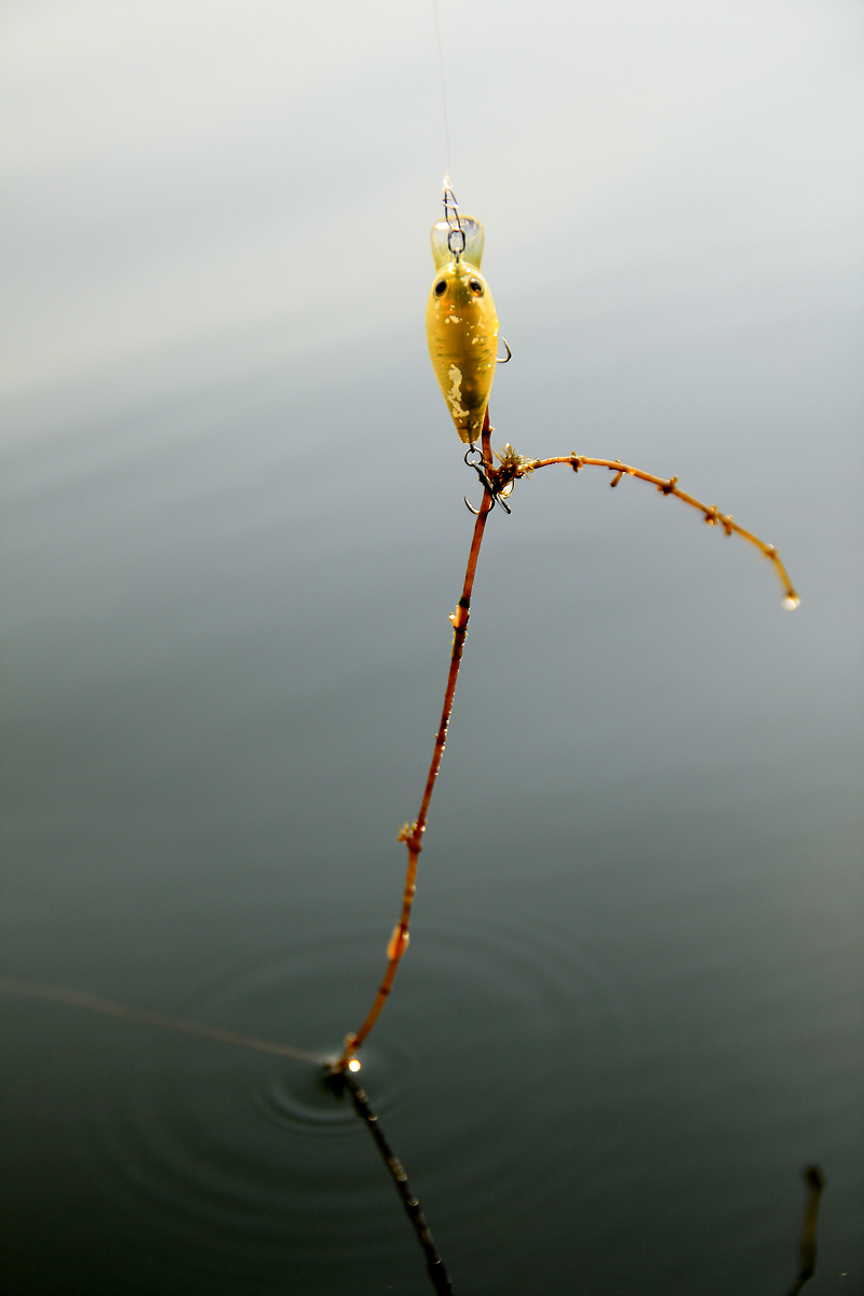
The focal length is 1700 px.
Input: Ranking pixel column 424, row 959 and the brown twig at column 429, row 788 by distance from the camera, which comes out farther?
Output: Pixel column 424, row 959.
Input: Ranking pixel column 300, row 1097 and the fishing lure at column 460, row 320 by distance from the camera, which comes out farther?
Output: Pixel column 300, row 1097.
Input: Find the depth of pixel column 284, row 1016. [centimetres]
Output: 47.4 cm.
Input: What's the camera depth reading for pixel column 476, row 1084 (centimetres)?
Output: 44.5 cm.
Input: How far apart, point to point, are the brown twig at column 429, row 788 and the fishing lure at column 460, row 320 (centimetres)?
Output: 10.3 cm.
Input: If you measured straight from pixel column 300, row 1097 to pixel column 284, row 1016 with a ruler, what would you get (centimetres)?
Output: 3.1 cm.
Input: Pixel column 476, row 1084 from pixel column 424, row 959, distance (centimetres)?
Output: 5.4 cm.
